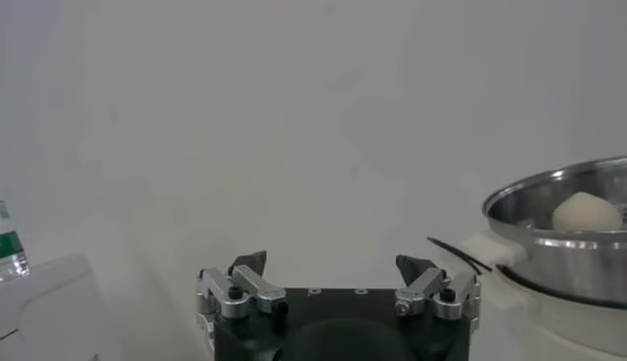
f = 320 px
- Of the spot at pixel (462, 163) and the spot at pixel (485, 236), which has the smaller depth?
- the spot at pixel (485, 236)
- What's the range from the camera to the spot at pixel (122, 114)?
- 0.721 m
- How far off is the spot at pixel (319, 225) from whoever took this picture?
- 0.711 m
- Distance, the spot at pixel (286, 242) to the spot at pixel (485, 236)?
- 0.427 m
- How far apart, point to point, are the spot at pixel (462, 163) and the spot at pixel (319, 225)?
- 0.328 m
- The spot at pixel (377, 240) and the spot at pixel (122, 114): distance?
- 0.634 m
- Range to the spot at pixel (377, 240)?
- 0.705 m
